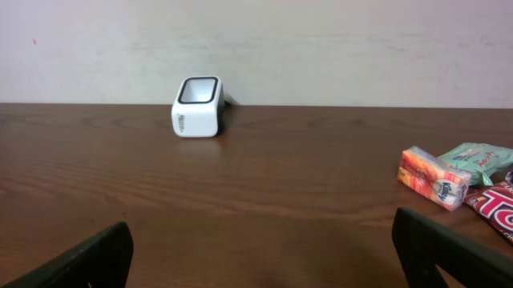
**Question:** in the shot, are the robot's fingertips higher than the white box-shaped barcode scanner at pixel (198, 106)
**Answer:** no

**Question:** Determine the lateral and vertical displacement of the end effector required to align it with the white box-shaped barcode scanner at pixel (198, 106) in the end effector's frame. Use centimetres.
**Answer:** left by 10.2, down by 6.2

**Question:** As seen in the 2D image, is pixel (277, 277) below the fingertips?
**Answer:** yes

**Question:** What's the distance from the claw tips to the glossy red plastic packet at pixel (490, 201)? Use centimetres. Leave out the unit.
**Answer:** 33.6

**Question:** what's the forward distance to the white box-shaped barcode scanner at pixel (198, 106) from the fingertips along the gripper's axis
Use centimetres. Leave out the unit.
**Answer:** 37.5

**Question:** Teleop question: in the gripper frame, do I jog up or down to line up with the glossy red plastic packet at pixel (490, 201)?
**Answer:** down

